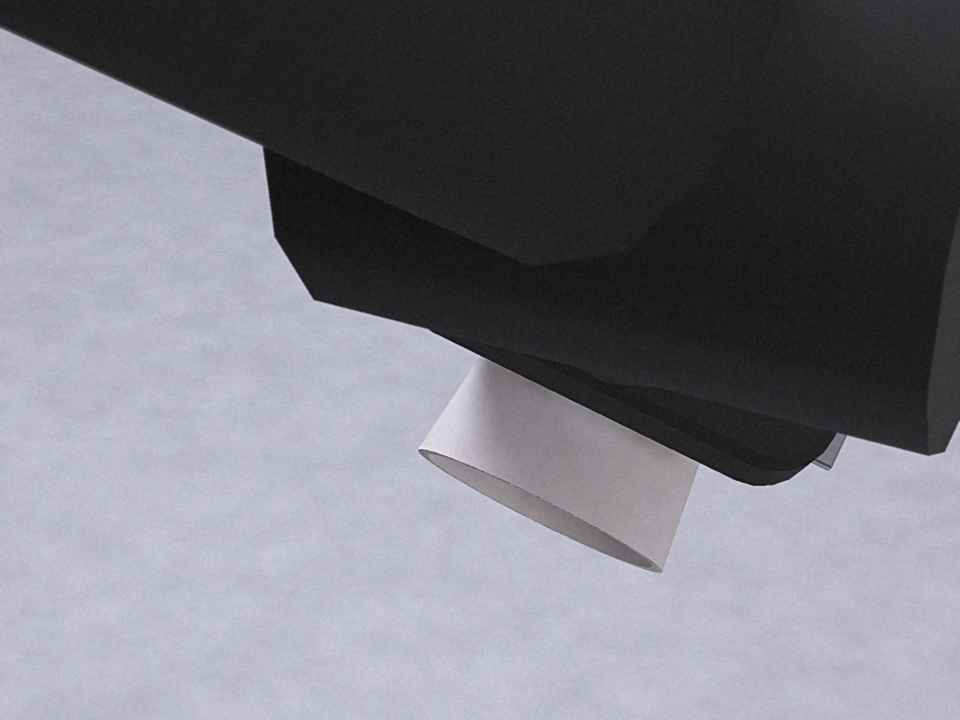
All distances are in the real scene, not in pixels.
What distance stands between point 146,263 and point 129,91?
0.65 meters

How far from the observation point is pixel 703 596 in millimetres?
1804

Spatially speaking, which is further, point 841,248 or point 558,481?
point 558,481

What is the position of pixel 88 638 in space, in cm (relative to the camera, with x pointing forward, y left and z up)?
(168.7, 34.8, -24.7)

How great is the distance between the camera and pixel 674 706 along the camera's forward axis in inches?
64.93

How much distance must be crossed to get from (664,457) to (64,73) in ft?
8.76

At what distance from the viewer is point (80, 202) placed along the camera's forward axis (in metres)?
2.56

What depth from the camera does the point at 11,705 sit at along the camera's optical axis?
5.240 feet

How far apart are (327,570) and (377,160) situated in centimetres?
160.5

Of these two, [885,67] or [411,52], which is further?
[885,67]

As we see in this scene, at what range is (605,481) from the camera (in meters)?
0.47

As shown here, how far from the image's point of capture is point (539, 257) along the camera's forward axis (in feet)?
0.84

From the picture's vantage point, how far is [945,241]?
0.765 feet

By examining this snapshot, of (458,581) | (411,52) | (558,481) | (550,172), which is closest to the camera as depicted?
(411,52)

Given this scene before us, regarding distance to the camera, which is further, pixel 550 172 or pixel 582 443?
pixel 582 443

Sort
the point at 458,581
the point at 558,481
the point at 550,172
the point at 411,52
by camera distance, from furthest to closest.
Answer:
1. the point at 458,581
2. the point at 558,481
3. the point at 550,172
4. the point at 411,52

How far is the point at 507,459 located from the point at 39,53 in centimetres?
276.7

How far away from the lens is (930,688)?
1694 mm

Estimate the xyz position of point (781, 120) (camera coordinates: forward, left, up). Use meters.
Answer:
(0.238, -0.038, 0.030)

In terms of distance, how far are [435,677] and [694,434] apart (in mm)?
1278

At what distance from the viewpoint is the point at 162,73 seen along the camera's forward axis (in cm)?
19.8

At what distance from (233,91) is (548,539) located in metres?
1.69

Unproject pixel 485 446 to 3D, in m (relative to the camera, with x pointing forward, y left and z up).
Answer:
(0.479, -0.001, -0.022)
